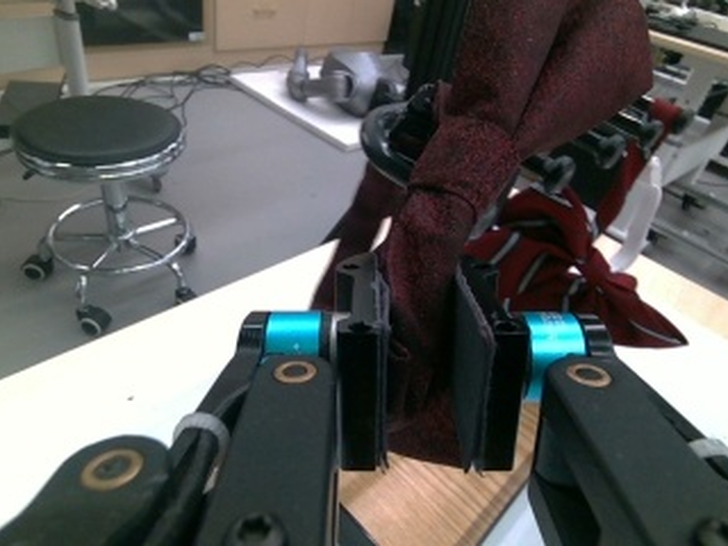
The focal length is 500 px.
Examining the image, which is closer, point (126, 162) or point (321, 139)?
point (126, 162)

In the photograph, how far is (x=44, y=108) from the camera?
1.003 meters

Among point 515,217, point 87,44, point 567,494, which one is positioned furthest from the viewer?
point 87,44

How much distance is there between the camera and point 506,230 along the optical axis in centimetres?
28.2

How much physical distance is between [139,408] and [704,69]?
1891 millimetres

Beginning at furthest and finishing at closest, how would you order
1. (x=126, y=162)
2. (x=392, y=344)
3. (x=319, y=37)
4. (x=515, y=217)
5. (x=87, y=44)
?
(x=319, y=37)
(x=87, y=44)
(x=126, y=162)
(x=515, y=217)
(x=392, y=344)

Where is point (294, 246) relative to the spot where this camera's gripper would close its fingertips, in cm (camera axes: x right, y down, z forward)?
(-22.2, -8.7, 140.2)

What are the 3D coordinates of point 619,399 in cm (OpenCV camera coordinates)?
(3.3, 1.6, 6.3)

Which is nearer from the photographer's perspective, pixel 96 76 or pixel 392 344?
pixel 392 344

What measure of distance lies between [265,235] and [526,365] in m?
1.494

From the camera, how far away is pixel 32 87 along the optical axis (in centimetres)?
192.3

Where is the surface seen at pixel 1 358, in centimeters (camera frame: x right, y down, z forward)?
(-76.1, 17.9, 102.7)

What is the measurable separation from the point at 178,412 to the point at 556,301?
0.762 ft

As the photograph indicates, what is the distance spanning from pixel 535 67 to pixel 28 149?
1056 mm

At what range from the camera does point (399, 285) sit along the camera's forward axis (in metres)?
0.094

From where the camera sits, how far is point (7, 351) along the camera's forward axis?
1.042 metres

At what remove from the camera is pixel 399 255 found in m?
0.093

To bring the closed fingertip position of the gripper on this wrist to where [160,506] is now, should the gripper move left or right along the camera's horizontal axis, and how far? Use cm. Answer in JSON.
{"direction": "left", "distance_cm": 3.1}

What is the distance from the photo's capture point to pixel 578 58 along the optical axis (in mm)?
87

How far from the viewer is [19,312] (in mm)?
1122

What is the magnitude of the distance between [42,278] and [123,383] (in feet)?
3.721

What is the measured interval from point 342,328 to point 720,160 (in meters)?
3.226

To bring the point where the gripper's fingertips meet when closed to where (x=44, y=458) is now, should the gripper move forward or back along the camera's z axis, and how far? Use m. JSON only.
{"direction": "forward", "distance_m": 0.128}

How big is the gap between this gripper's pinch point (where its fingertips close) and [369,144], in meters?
0.050

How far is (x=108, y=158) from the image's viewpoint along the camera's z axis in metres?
0.913

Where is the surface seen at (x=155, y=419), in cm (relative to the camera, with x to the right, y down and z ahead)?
(-11.2, 7.9, 26.5)
